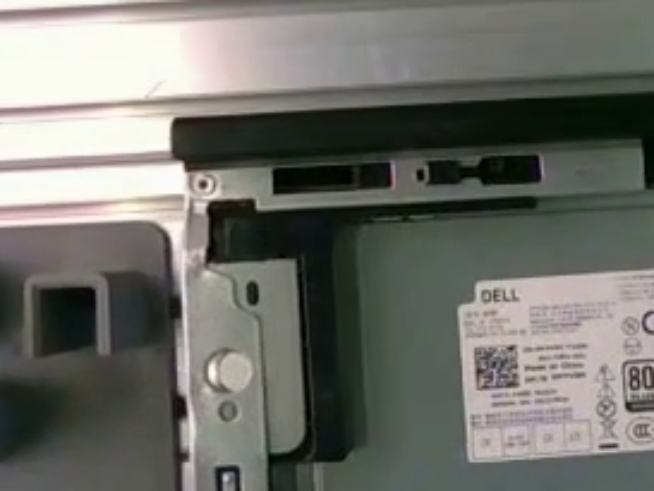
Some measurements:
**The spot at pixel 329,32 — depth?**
about 15.1 inches

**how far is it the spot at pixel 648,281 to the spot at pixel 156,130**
about 9.1 inches

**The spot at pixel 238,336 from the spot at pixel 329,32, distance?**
about 7.9 inches

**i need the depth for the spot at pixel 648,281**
about 8.5 inches

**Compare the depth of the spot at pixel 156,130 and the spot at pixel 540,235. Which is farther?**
the spot at pixel 156,130

